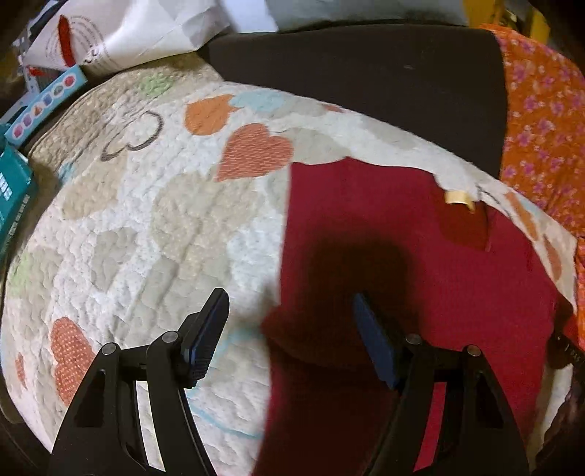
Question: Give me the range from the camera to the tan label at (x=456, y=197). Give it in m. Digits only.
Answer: 0.216

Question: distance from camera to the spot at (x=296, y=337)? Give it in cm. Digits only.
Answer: 15.2

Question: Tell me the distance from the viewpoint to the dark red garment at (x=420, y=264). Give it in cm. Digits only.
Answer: 17.9

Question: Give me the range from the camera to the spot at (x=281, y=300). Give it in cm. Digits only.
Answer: 16.5

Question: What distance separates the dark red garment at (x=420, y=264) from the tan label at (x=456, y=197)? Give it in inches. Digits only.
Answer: 4.6

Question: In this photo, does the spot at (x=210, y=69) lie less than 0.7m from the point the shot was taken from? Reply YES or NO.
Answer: YES

